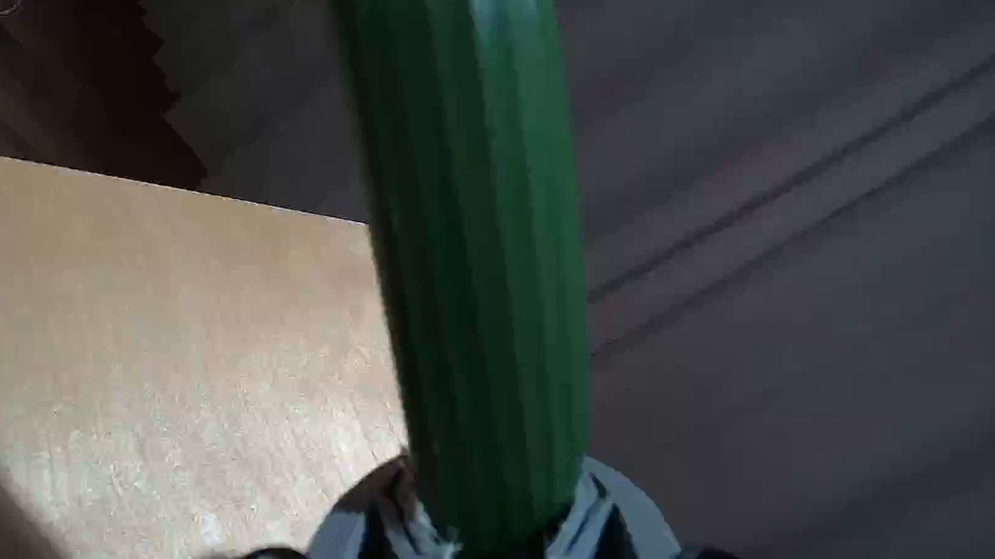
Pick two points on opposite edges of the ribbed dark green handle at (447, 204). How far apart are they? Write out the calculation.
Actual size ≈ 2.6 cm
Opposite edges: (372, 218), (574, 183)
Size in pixels = √((574 - 372)² + (218 - 183)²) = 205 px
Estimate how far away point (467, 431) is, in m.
0.08
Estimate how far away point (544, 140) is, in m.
0.07
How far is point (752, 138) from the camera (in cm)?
94.5
